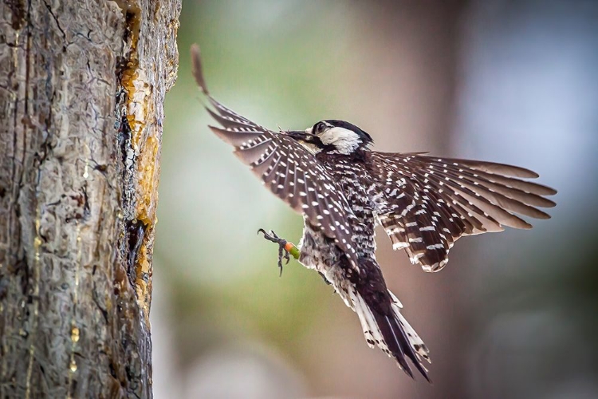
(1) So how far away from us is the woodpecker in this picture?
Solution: 19.6 inches
